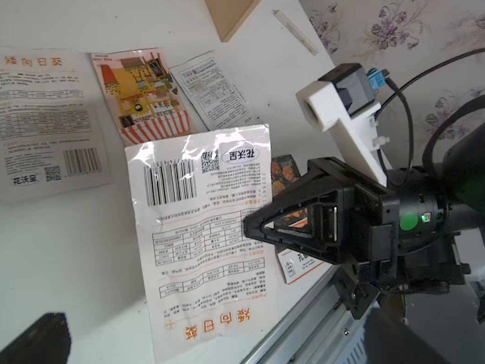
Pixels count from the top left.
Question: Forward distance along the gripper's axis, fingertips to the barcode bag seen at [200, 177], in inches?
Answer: Measured along the approach axis, the fingertips are short of the barcode bag seen at [200, 177] by 5.1 inches.

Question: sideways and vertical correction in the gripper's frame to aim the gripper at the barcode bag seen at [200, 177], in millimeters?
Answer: The in-plane displacement from the gripper axis to the barcode bag seen at [200, 177] amounts to 13 millimeters left and 30 millimeters down.

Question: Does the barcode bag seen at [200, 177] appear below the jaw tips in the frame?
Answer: No.

